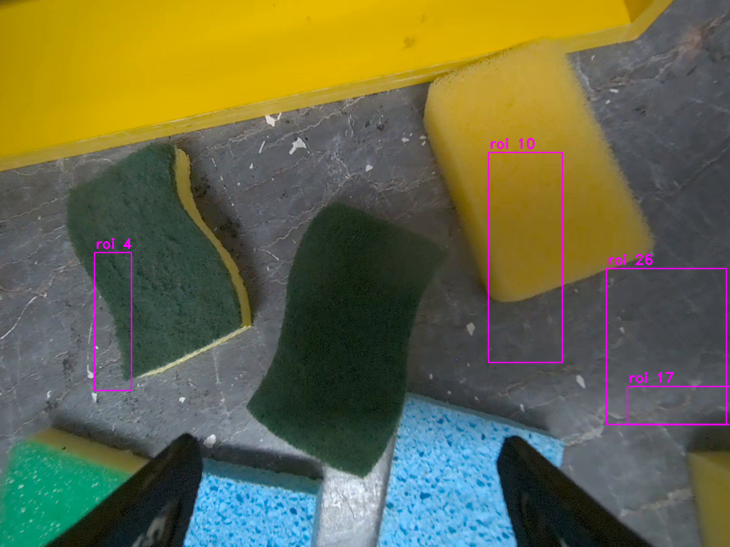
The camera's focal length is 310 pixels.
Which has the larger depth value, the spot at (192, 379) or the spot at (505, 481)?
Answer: the spot at (192, 379)
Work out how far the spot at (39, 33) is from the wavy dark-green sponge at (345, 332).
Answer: ~27.0 cm
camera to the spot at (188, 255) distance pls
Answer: ~15.7 cm
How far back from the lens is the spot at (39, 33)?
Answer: ~19.2 cm
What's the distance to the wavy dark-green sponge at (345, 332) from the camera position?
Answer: ~15.4 cm
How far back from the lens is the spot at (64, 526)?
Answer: ~14.8 cm
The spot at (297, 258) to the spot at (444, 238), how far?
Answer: ~8.2 cm
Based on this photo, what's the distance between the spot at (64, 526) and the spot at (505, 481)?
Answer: ~21.0 cm
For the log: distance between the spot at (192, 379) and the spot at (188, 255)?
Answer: ~6.8 cm
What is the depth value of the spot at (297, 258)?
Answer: ~16.1 cm
